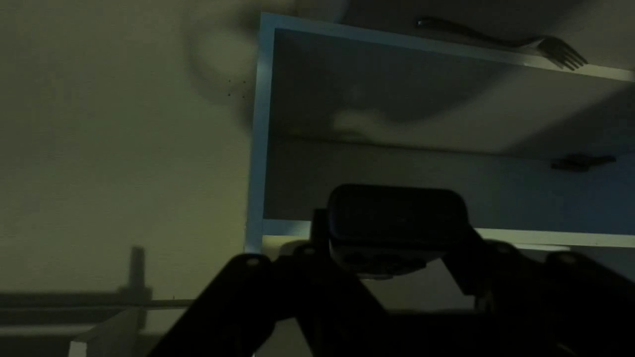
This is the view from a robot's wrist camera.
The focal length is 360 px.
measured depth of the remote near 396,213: 13 cm.
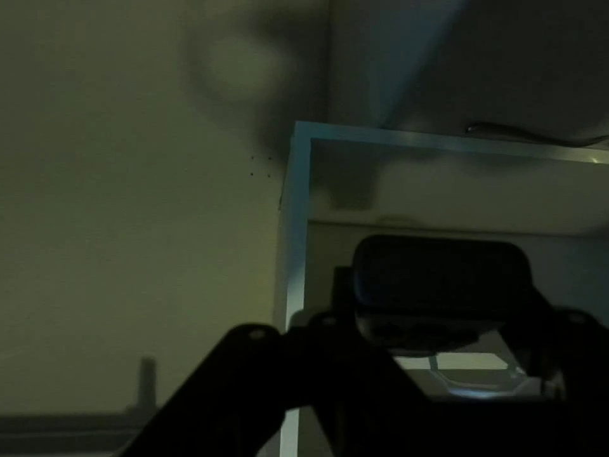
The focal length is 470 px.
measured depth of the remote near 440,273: 13 cm.
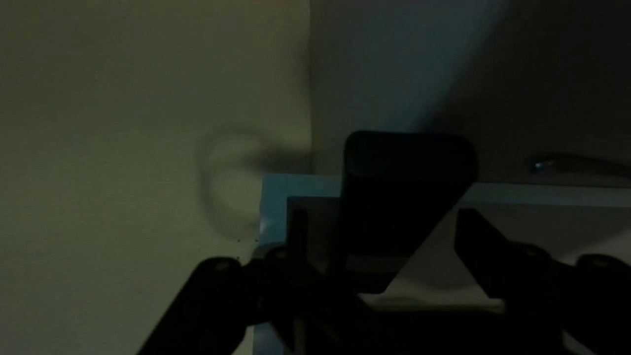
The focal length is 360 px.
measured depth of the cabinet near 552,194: 21 cm.
